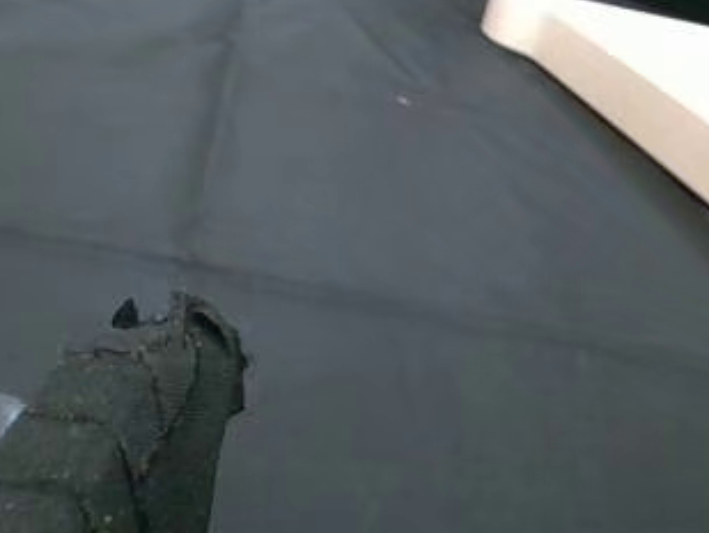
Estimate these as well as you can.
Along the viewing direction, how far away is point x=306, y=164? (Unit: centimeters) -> 35.5
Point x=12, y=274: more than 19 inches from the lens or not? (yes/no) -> no
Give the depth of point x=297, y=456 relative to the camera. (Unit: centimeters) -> 22.5
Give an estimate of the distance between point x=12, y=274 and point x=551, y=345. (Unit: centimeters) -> 15.6
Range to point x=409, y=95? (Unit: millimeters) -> 450
